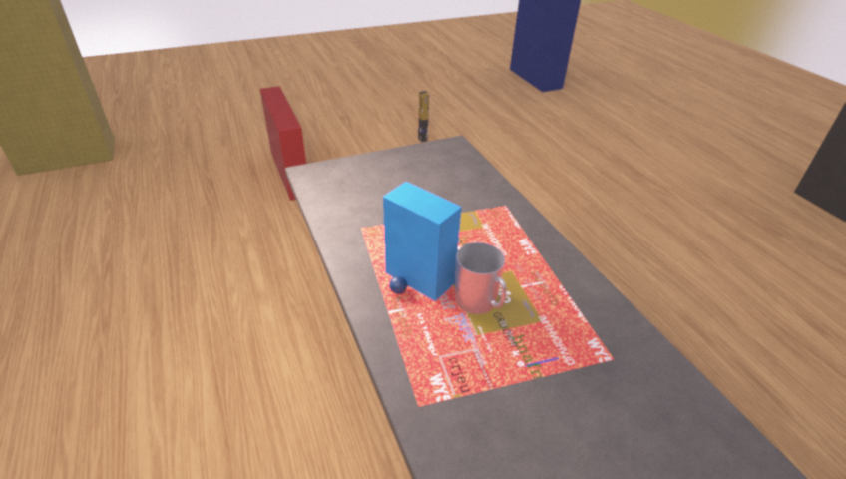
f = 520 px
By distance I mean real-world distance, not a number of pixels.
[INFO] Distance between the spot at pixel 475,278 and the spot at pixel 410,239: 15 centimetres
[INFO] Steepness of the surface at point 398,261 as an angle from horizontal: 90°
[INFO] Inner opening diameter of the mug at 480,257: 9 centimetres
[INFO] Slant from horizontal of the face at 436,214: 0°
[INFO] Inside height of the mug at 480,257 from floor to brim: 11 centimetres
